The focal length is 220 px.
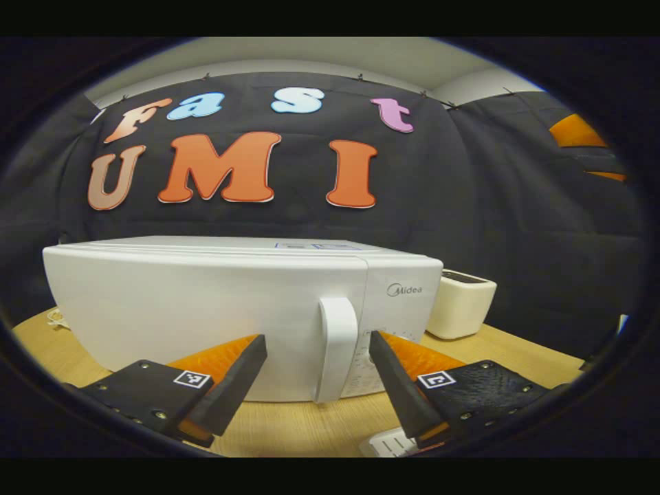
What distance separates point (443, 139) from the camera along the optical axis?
0.591 metres

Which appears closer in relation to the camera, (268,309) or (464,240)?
(268,309)

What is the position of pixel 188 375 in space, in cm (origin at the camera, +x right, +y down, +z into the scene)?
(-5.6, 6.0, 6.1)

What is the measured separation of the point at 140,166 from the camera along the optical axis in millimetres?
509

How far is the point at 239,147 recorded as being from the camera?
588 mm

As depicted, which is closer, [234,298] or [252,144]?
[234,298]

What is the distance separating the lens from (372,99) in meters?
0.619

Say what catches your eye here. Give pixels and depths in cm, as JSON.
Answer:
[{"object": "door handle", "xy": [335, 346], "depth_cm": 13.0}]

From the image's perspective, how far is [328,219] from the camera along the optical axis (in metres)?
0.653

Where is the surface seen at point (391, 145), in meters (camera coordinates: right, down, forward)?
(0.208, -0.377, 0.630)

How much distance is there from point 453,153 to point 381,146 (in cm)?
25.6

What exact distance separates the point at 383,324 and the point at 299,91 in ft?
2.805

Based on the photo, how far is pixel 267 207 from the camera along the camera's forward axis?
0.646 meters

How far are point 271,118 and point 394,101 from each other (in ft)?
1.494

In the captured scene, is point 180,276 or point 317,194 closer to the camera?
point 180,276

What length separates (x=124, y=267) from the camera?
0.355 ft

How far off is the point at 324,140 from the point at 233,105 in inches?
14.34

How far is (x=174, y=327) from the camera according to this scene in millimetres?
124
